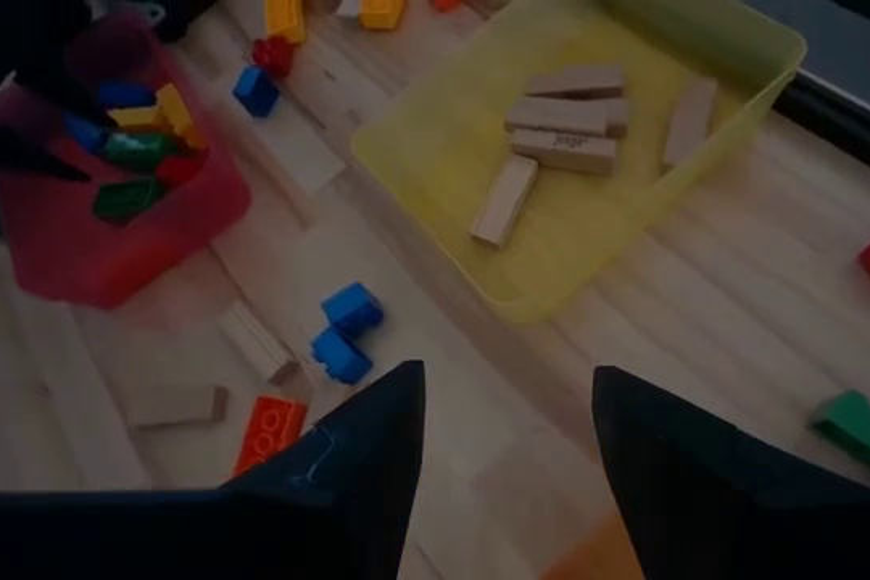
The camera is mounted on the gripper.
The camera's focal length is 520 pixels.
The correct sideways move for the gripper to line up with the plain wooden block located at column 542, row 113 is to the right.
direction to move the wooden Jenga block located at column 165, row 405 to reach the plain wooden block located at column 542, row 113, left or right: right
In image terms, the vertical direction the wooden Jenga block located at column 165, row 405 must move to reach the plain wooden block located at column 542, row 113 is up.
